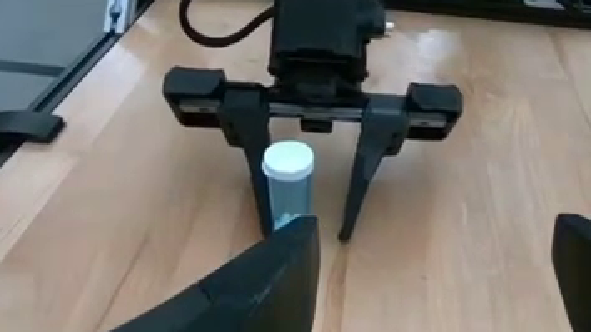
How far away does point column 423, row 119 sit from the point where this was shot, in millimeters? 336mm
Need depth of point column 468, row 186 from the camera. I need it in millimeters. 363mm
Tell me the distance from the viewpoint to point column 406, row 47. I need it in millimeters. 513mm
